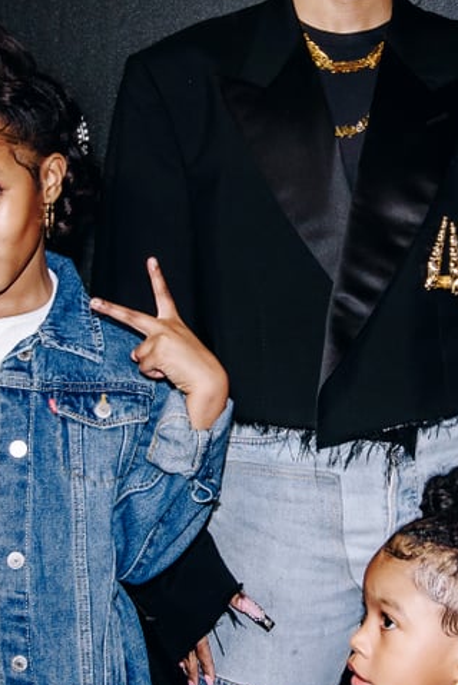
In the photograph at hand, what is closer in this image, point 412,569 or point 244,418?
point 412,569

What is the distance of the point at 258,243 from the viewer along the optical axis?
2088 mm

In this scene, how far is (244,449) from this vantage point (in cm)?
210

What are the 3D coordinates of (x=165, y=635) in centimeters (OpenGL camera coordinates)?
(-8, -39, -209)

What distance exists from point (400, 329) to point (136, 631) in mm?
518

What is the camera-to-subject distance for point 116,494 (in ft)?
6.43

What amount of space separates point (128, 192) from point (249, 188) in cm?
17

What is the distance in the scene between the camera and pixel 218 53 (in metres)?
2.15

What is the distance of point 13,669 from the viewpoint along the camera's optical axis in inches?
74.6

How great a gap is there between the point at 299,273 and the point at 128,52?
2.26ft

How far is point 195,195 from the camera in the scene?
2.13m

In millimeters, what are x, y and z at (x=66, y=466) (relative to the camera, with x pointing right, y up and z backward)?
(-199, -152, -1919)

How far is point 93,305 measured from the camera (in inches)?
77.7

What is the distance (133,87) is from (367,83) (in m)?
0.32

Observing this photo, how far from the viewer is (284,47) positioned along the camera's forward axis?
2107 mm

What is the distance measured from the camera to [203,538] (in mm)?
2061

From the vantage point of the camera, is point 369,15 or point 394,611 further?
point 369,15

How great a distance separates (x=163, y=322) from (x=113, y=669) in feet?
1.43

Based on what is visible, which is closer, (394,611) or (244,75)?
(394,611)

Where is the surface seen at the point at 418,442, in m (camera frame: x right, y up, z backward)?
(0.25, -0.13, -2.06)

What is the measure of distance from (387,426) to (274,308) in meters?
0.22
